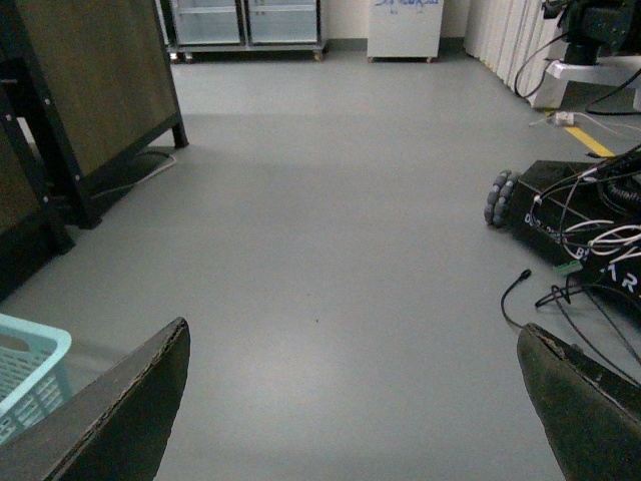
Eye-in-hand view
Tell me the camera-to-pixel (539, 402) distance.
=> 9.1 cm
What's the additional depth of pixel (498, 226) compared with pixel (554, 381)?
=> 105.9 cm
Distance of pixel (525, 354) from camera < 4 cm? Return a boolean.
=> false
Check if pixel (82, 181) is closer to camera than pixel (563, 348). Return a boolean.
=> false
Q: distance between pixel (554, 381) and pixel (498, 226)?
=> 115.8 cm
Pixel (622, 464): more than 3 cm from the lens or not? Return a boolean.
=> true
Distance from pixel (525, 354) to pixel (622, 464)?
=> 3.0 cm
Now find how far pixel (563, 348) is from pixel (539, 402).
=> 1.5 cm
